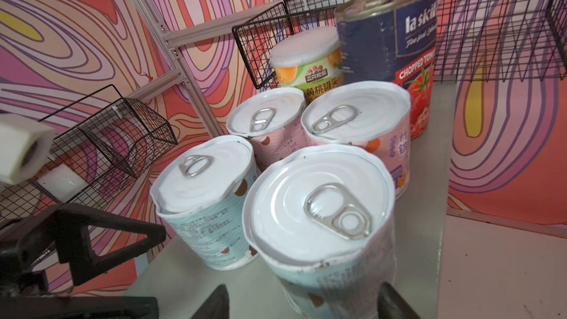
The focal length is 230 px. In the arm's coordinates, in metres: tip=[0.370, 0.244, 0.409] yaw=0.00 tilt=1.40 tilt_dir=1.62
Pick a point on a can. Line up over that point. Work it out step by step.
Can: pixel (317, 210)
Going straight down, the gripper lands at: (296, 296)
Gap right in the picture ≈ 0.014 m
Gap up in the picture ≈ 0.027 m
Picture right, in the arm's axes = (cos(yaw), sin(yaw)) = (cos(0.00), sin(0.00)) = (1.000, 0.000)
Picture up, in the arm's axes = (-sin(yaw), cos(yaw)) = (0.000, 1.000)
Move = gap right × picture right + gap up × picture up = 0.014 × (1.000, 0.000) + 0.027 × (0.000, 1.000) = (0.014, 0.027) m
Goal = tip + move = (0.370, 0.244) + (0.014, 0.027) = (0.384, 0.271) m
Distance to move = √(0.014² + 0.027²) = 0.030 m
Lined up to begin with (within 0.02 m)? 0.030 ≥ 0.02, so no
